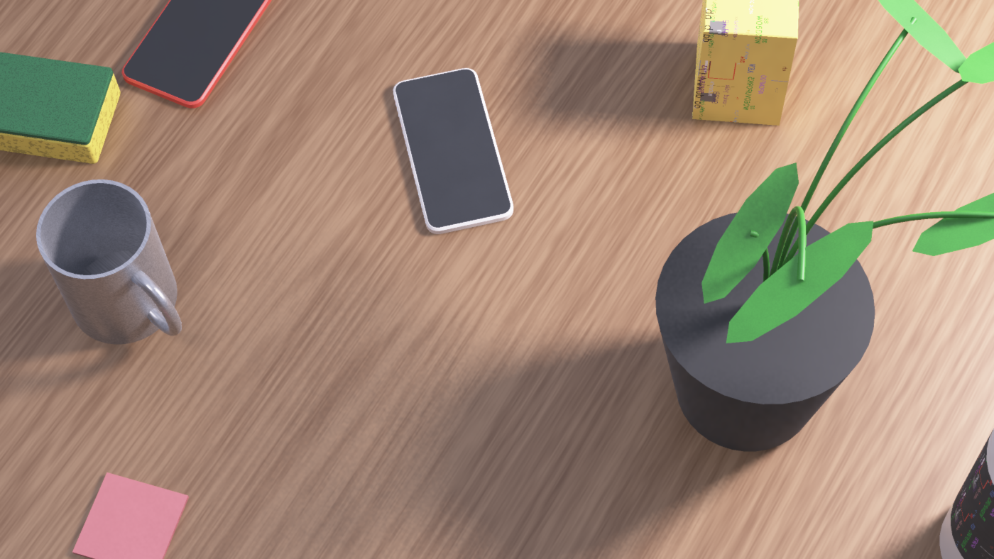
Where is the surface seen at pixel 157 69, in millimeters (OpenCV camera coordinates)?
(-276, -171, 1478)

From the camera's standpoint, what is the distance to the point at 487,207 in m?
1.41

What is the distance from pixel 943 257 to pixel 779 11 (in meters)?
0.23

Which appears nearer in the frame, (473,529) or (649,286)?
(473,529)

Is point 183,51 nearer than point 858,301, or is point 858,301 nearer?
point 858,301

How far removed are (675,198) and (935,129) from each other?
8.59 inches

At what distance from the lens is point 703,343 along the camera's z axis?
121.1 cm

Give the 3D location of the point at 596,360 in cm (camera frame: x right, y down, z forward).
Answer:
(7.4, 6.0, 135.4)

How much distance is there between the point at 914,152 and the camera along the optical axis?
4.701ft

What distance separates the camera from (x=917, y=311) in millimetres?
1367

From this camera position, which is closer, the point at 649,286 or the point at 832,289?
the point at 832,289

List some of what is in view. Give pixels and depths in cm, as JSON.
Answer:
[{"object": "box", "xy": [744, 59], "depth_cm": 137.4}, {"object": "mug", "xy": [102, 244], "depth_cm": 138.8}]

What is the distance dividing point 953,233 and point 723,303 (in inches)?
7.21

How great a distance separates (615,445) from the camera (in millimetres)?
1321

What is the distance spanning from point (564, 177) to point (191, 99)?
1.012 ft

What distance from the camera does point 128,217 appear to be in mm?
1354

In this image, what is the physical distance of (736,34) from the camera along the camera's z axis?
4.417 ft

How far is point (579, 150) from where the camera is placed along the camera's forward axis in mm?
1441
